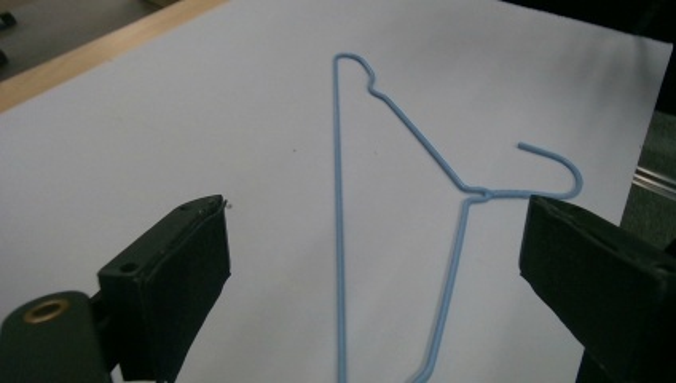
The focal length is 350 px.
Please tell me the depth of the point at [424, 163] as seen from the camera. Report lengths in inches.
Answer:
~11.4 in.
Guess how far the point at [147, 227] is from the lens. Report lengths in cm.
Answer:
~25.1 cm.
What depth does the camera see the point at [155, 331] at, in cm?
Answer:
~6.2 cm.
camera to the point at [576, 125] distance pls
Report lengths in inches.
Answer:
~12.4 in.
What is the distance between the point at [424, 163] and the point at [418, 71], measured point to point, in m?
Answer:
~0.132 m.
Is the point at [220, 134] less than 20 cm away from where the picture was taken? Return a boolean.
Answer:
False
